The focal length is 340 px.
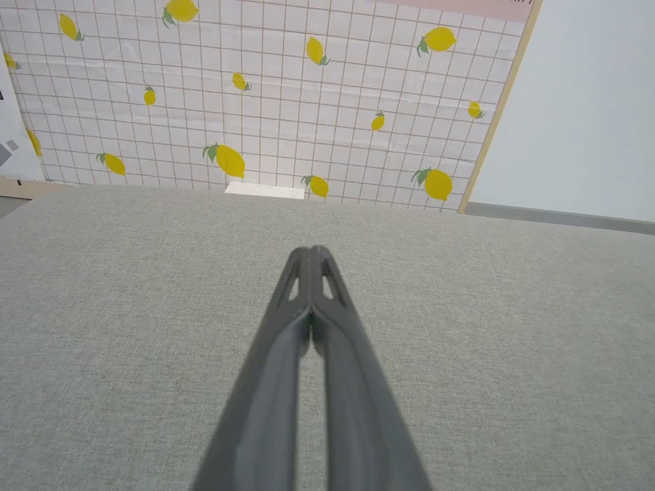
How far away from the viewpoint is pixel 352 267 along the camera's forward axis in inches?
12.81

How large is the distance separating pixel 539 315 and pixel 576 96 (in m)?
1.02

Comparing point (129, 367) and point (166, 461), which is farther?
point (129, 367)

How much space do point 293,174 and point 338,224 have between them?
58.8 centimetres

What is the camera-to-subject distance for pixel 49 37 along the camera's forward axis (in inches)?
27.90

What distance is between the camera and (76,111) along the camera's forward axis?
0.82 metres

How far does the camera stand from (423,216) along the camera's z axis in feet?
1.46

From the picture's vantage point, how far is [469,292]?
0.32 m

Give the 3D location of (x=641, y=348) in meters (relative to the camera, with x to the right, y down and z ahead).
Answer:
(0.262, 0.087, 0.291)

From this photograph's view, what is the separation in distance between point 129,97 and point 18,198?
1.869 ft

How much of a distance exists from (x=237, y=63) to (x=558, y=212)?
1.19 m

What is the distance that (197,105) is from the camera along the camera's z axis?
0.82m

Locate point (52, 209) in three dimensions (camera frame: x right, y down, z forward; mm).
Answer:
(-336, -44, 369)

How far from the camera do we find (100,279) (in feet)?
0.89

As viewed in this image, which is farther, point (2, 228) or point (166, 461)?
point (2, 228)

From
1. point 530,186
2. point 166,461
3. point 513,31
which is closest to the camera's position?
point 166,461

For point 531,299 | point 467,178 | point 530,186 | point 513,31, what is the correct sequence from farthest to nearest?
point 530,186 → point 467,178 → point 513,31 → point 531,299

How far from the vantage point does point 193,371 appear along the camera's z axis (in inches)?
8.47

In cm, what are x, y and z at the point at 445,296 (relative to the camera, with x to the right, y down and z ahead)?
(10.5, 4.6, 30.9)

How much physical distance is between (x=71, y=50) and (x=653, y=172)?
1797 mm

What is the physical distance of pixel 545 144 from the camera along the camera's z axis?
3.576ft

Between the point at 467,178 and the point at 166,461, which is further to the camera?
the point at 467,178

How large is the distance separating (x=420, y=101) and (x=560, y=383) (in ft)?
2.46
